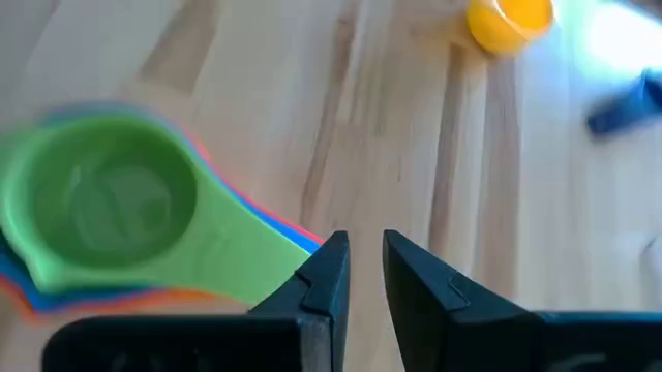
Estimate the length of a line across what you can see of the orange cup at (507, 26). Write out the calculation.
True span ~ 6.8 cm
Edges: (469, 26), (549, 26)
Apparent span = 549 - 469 = 80 px
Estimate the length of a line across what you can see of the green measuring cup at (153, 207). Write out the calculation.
True span ~ 6.6 cm
Edges: (149, 283), (158, 124)
Apparent span = sqrt((158 - 149)**2 + (283 - 124)**2) = 159 px
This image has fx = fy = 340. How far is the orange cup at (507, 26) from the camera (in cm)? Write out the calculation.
Distance = focal length * true span / apparent span = 340 * 6.8 / 80 = 28.9 cm
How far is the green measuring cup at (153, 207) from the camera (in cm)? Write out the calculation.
Distance = focal length * true span / apparent span = 340 * 6.6 / 159 = 14.1 cm
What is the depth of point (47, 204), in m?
0.133
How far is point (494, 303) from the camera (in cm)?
6.1
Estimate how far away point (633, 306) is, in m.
0.311
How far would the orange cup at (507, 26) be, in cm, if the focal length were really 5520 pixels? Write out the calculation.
Distance = focal length * true span / apparent span = 5520 * 6.8 / 80 = 469.2 cm
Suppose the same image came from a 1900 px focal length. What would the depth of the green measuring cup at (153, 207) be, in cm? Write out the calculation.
Distance = focal length * true span / apparent span = 1900 * 6.6 / 159 = 78.9 cm
